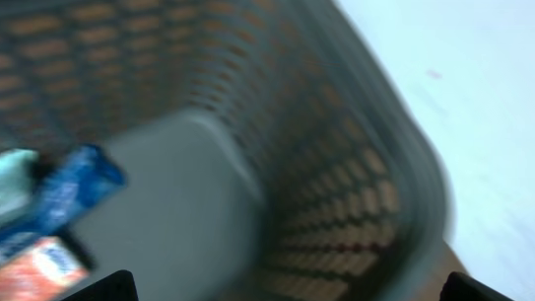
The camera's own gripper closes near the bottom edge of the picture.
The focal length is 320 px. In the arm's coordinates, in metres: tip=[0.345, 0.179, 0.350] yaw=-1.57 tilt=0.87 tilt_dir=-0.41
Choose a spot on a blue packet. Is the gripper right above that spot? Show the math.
Blue packet: pixel (89, 179)
Going straight down, the gripper lands at: (166, 282)
Error right in the picture ≈ -0.098 m
Error up in the picture ≈ 0.107 m
Picture right, in the arm's axes = (cos(yaw), sin(yaw)) = (cos(-1.57), sin(-1.57)) = (0.001, -1.000)
Picture up, in the arm's axes = (-sin(yaw), cos(yaw)) = (1.000, 0.001)
Move = error right * picture right + error up * picture up = -0.098 * (0.001, -1.000) + 0.107 * (1.000, 0.001) = (0.107, 0.098) m
New position = tip + move = (0.345, 0.179) + (0.107, 0.098) = (0.452, 0.277) m
Distance to move = sqrt(0.107^2 + 0.098^2) = 0.145 m
Lined up (within 0.02 m)? 0.145 >= 0.02, so no
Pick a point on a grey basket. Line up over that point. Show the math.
Grey basket: pixel (91, 67)
Going straight down, the gripper lands at: (166, 282)
Error right in the picture ≈ -0.099 m
Error up in the picture ≈ 0.176 m
Picture right, in the arm's axes = (cos(yaw), sin(yaw)) = (cos(-1.57), sin(-1.57)) = (0.001, -1.000)
Picture up, in the arm's axes = (-sin(yaw), cos(yaw)) = (1.000, 0.001)
Move = error right * picture right + error up * picture up = -0.099 * (0.001, -1.000) + 0.176 * (1.000, 0.001) = (0.176, 0.099) m
New position = tip + move = (0.345, 0.179) + (0.176, 0.099) = (0.521, 0.278) m
Distance to move = sqrt(0.176^2 + 0.099^2) = 0.202 m
Lined up to begin with (within 0.02 m)? 0.202 >= 0.02, so no
